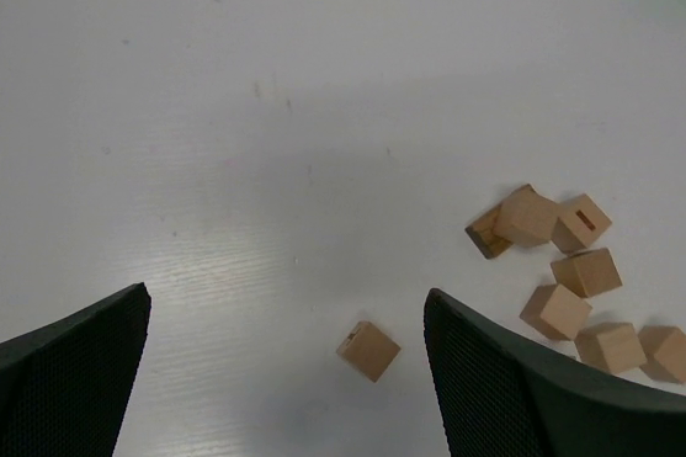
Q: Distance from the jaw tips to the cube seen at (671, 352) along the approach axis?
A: Estimated 7.6 centimetres.
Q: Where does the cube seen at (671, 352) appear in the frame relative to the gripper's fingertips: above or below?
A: In the frame, the cube seen at (671, 352) is below the gripper's fingertips.
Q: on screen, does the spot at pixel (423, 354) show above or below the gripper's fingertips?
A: The spot at pixel (423, 354) appears below the gripper's fingertips in the shot.
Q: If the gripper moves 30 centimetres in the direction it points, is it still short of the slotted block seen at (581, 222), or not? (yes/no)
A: no
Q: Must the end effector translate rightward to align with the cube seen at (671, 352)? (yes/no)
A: yes
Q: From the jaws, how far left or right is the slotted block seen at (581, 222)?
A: Should be 20.9 centimetres to the right.
